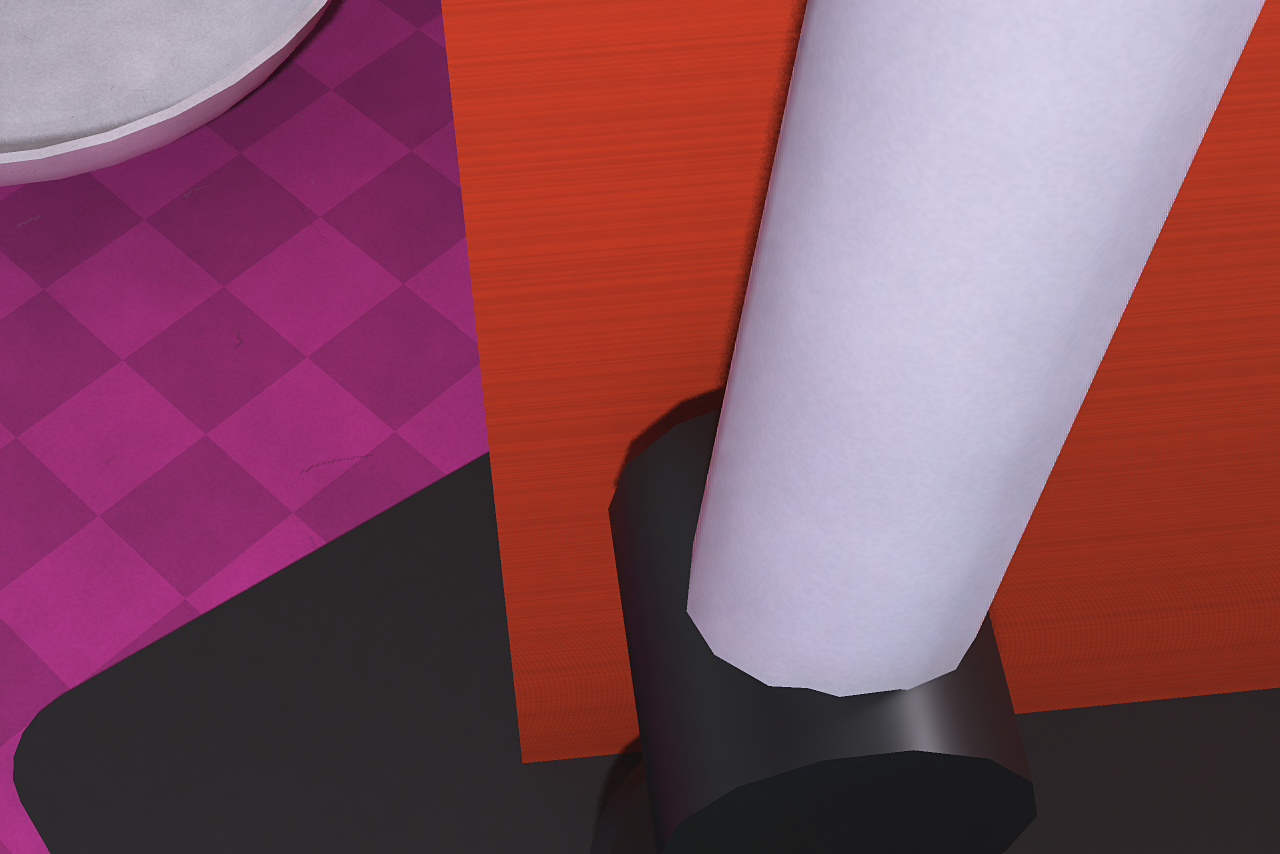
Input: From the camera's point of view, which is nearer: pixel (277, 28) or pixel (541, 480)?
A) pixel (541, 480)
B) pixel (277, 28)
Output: A) pixel (541, 480)
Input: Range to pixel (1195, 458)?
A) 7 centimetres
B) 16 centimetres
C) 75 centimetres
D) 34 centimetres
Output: D) 34 centimetres
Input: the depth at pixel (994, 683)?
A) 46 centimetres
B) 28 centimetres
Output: B) 28 centimetres
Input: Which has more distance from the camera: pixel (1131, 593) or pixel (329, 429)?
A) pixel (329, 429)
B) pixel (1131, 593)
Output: A) pixel (329, 429)
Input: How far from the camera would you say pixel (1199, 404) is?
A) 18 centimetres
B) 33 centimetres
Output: B) 33 centimetres
